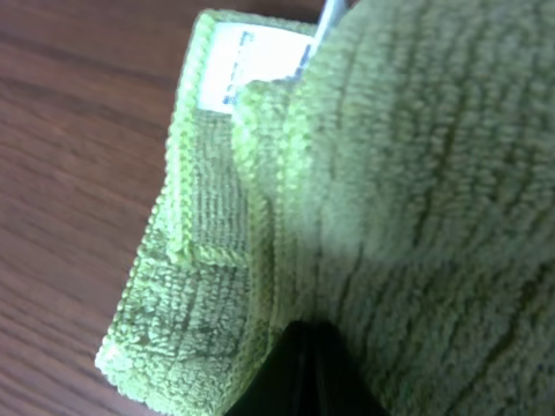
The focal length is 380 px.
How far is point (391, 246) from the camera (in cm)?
9.2
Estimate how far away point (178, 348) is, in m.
0.10
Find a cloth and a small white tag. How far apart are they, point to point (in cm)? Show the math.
Cloth: at (420, 200), depth ≈ 9.1 cm
Small white tag: at (258, 52), depth ≈ 10.0 cm
Gap across the image ≈ 5.7 cm
Depth gap = 10.0 − 9.1 = 0.9 cm
Total distance = √(gap across the image² + depth gap²) = √(5.7² + 0.9²) = 5.8 cm
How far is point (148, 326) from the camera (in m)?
0.10
